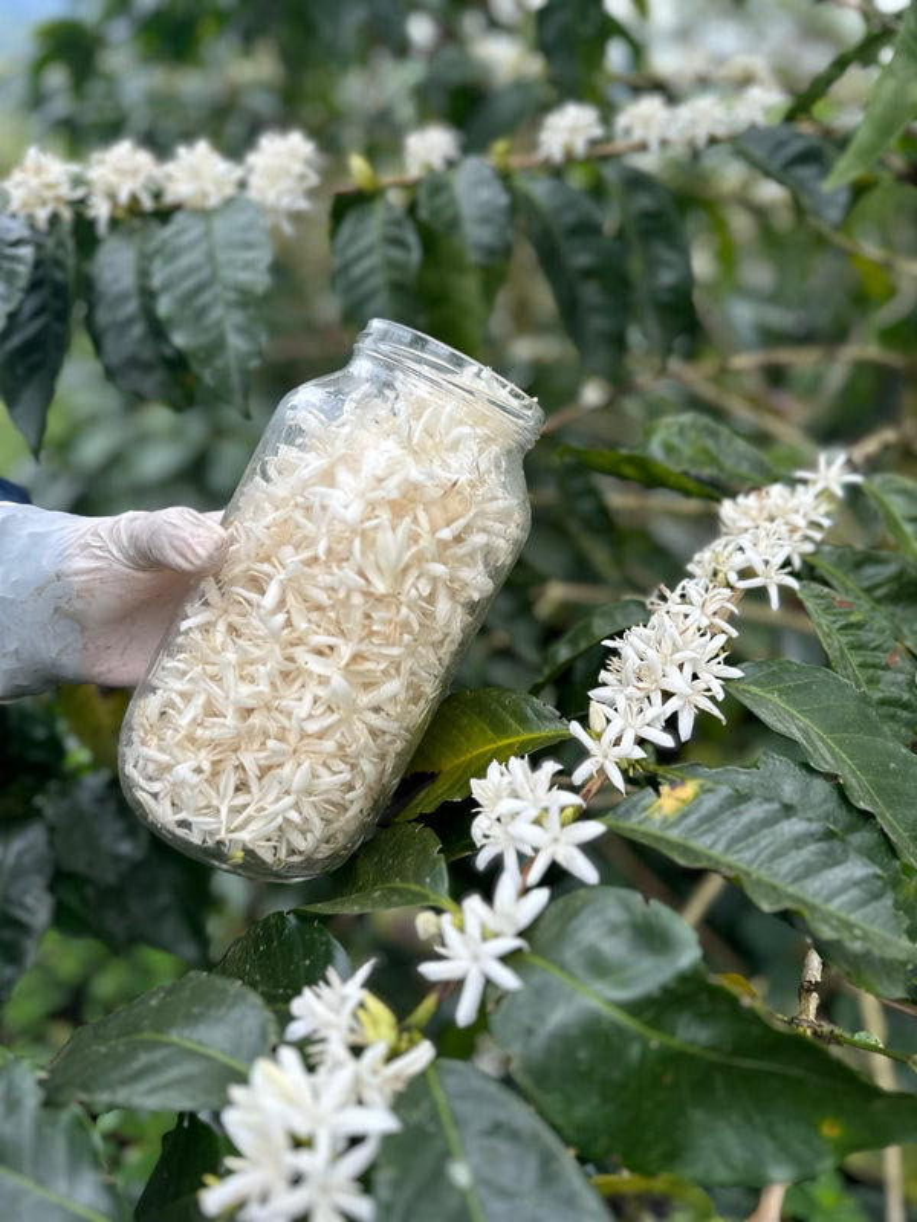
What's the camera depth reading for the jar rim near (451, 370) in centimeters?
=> Somewhere near 69.1 cm.
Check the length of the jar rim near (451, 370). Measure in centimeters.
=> 8.6 cm or so.
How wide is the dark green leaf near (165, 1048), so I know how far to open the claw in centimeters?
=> It measures about 4.5 cm.
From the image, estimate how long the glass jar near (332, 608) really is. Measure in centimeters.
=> About 23.1 cm, I think.
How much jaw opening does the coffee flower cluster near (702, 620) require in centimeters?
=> Something like 4.9 cm.
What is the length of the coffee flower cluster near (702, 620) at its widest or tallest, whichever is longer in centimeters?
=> Around 18.3 cm, longest side.
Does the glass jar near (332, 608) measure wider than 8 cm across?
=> yes
